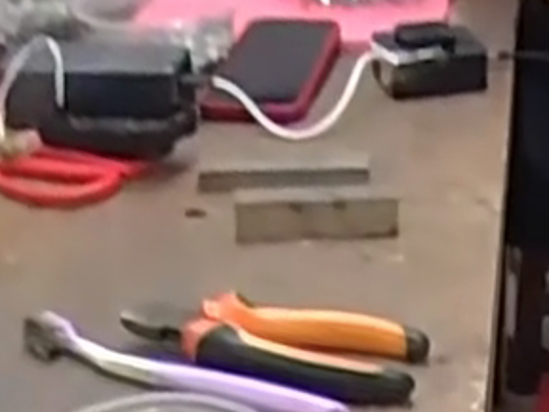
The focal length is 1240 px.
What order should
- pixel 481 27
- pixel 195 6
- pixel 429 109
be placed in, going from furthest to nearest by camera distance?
1. pixel 481 27
2. pixel 195 6
3. pixel 429 109

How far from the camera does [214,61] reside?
99.2 cm

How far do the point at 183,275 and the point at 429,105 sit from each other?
0.276 metres

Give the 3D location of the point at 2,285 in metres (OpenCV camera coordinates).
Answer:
(-0.152, 0.045, 0.719)

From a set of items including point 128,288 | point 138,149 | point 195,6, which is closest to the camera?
point 128,288

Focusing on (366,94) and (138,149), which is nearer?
(138,149)

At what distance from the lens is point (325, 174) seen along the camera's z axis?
78.8 centimetres

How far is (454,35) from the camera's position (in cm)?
93.1

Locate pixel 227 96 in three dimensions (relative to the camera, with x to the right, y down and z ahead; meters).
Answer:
(-0.033, -0.078, 0.893)

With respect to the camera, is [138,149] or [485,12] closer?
[138,149]

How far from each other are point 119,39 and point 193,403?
478 mm

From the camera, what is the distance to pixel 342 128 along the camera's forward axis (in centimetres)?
87.8

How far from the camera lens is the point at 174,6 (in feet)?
3.394

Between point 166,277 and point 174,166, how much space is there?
11.4cm

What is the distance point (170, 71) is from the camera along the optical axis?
0.918 m

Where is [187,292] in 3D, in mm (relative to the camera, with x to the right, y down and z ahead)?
(-50, 50, 720)

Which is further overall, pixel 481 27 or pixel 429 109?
pixel 481 27

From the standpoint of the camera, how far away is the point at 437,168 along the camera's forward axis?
0.807 m

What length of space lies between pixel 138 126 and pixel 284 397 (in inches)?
12.83

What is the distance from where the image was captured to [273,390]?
56.7 cm

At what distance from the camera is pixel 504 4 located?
1246 mm

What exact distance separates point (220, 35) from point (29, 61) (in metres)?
0.162

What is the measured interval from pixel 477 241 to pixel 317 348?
0.488 ft
